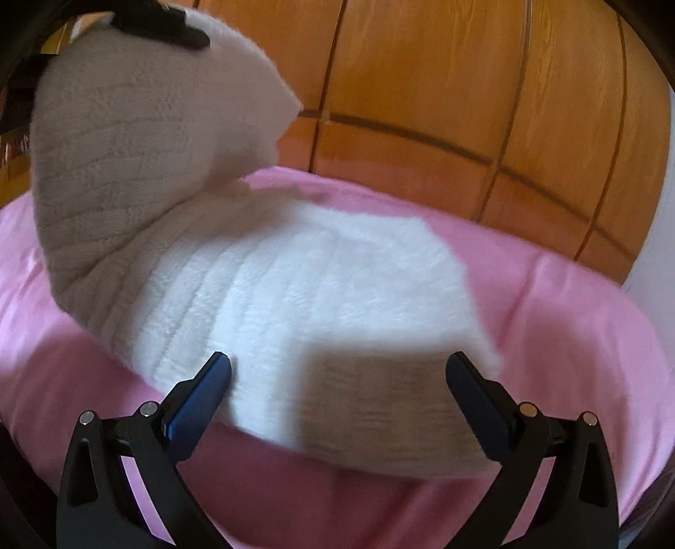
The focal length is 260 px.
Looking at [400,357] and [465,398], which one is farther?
[400,357]

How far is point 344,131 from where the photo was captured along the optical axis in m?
0.44

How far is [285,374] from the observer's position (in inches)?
4.31

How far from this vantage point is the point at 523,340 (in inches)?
8.66

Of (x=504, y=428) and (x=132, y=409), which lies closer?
(x=504, y=428)

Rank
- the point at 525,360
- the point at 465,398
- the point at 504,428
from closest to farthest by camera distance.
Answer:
the point at 504,428 → the point at 465,398 → the point at 525,360

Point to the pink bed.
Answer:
(570, 321)

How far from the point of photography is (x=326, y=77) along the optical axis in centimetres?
37.6

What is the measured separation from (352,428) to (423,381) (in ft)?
0.13

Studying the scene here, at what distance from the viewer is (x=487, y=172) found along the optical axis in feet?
1.38

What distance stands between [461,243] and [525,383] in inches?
9.09

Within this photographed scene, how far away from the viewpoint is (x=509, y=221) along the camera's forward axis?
467 mm

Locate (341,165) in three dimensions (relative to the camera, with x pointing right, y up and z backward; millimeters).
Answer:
(9, 235, -484)

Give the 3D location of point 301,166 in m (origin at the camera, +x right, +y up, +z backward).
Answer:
(-0.073, 0.241, -0.498)

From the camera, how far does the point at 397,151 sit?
44.5 centimetres

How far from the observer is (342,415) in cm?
10.1

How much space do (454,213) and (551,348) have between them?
13.91 inches

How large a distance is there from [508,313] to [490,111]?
37.5 cm
